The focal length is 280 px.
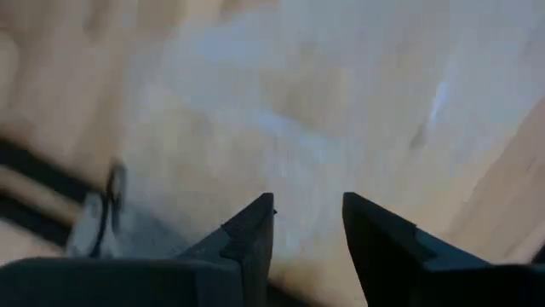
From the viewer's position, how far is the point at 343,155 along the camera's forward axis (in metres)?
0.299

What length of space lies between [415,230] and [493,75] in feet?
1.053

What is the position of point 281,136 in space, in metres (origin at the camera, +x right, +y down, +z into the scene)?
(0.007, -0.021, 0.295)

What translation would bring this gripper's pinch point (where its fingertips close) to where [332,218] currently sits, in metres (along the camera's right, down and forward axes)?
(0.054, 0.050, 0.195)

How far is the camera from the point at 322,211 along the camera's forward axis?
0.996 feet

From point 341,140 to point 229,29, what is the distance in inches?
6.52

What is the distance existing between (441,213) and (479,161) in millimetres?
72

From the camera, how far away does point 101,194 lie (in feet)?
0.970

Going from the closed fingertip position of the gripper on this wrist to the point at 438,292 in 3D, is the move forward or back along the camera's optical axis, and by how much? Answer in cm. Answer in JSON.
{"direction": "back", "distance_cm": 6.0}

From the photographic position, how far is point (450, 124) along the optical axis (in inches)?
11.81

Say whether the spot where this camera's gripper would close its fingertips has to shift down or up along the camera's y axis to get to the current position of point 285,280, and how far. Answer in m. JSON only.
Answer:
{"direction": "down", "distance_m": 0.122}

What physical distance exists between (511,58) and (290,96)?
0.244 m

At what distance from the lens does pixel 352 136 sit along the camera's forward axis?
0.977 ft

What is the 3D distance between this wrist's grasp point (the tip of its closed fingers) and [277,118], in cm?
19.4

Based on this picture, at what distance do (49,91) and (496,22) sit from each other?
48.1 centimetres

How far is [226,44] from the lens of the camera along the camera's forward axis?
28.6 centimetres

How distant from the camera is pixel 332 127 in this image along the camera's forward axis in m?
0.296

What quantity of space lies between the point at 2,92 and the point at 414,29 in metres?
0.438

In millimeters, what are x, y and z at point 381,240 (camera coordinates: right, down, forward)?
(28, 22, 71)

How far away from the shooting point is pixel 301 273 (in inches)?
12.17

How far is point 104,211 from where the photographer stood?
29.6cm

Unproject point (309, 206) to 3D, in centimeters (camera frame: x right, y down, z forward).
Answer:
(3.8, 5.6, 30.3)
